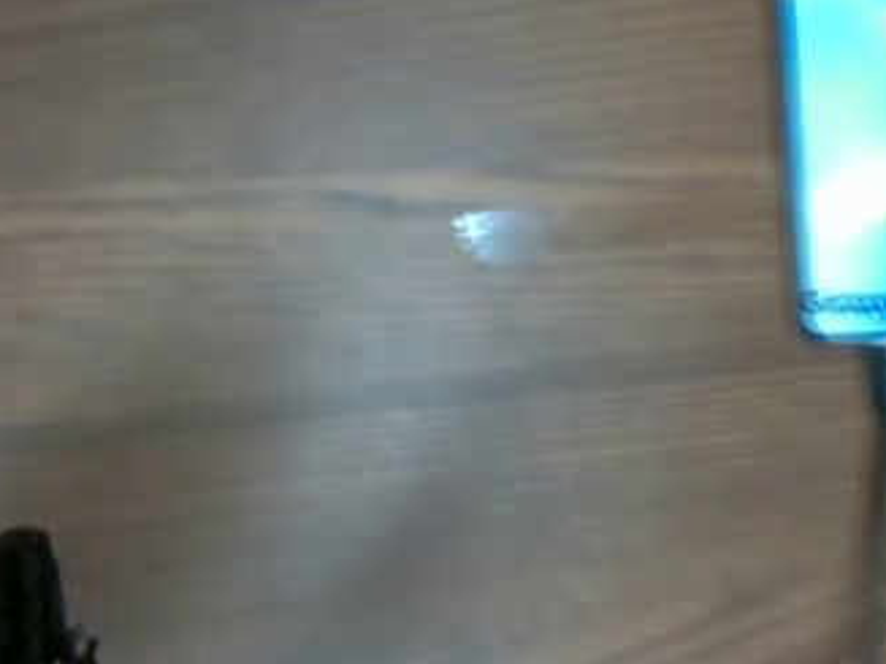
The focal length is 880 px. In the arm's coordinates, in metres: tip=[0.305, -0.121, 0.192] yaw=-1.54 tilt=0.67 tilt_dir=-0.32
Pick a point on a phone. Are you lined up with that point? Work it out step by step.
Phone: at (862, 4)
Spot straight below the gripper: (328, 469)
Error right in the image: about 0.205 m
Error up in the image: about 0.185 m
Image right, in the arm's axes = (cos(yaw), sin(yaw)) = (cos(-1.54), sin(-1.54)) = (0.031, -1.000)
Image up, in the arm's axes = (-sin(yaw), cos(yaw)) = (1.000, 0.031)
Move = error right * image right + error up * image up = 0.205 * (0.031, -1.000) + 0.185 * (1.000, 0.031) = (0.191, -0.199) m
New position = tip + move = (0.305, -0.121) + (0.191, -0.199) = (0.496, -0.320) m
Distance to move = sqrt(0.191^2 + (-0.199)^2) = 0.276 m
Lined up (within 0.02 m)? 0.276 >= 0.02, so no
